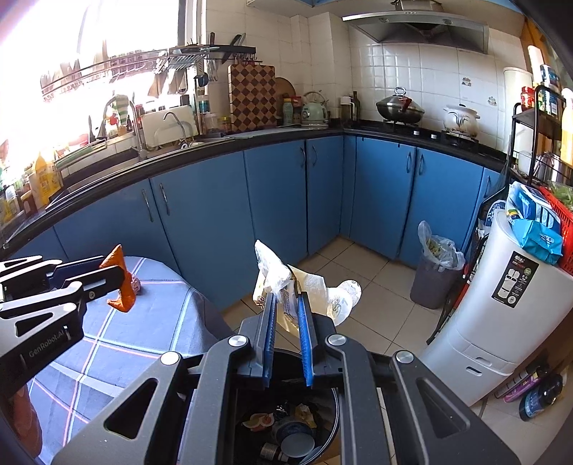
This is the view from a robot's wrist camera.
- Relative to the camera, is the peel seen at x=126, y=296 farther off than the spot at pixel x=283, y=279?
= Yes
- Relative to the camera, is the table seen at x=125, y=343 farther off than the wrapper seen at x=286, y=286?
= Yes
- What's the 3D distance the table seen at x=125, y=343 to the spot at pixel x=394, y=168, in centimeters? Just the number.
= 128
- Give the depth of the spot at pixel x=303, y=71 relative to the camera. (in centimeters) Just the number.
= 134
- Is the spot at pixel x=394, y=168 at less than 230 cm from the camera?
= Yes
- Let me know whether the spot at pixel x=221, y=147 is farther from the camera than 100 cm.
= No
